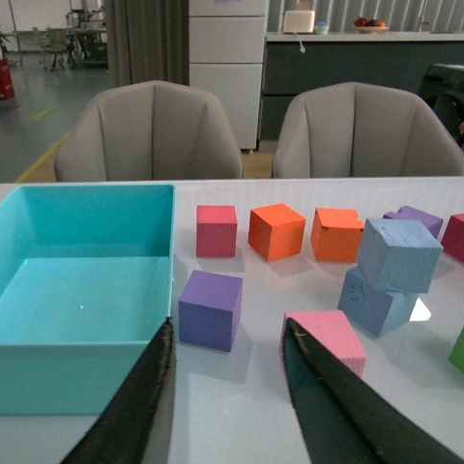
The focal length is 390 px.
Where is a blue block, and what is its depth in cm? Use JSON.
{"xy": [399, 253], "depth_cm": 38.7}
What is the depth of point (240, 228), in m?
0.672
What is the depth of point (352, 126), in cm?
104.8
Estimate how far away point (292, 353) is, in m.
0.090
